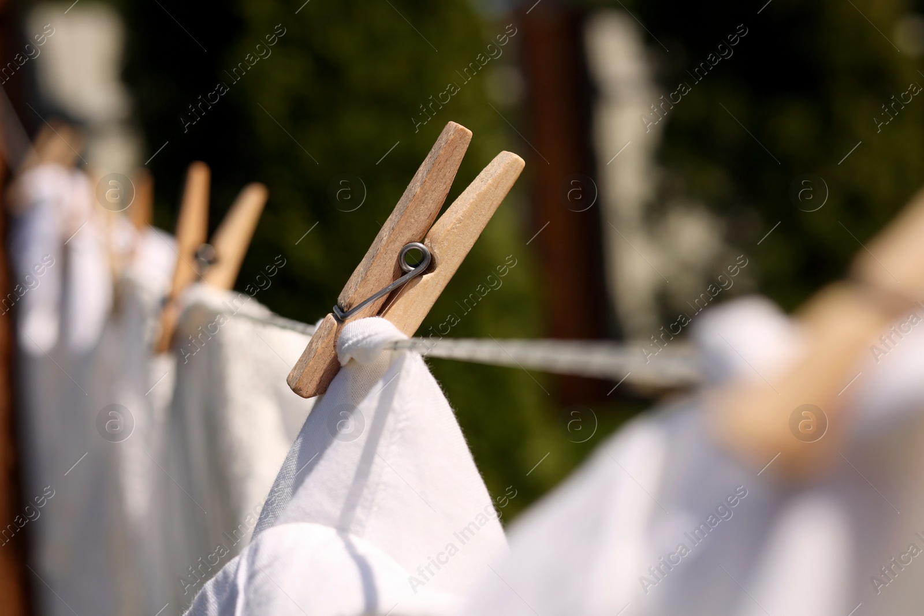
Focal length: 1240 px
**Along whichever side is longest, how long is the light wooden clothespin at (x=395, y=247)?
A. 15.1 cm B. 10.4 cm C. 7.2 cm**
C

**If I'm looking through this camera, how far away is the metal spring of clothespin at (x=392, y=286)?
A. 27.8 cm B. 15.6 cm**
A

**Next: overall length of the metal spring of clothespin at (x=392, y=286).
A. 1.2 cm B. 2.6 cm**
B

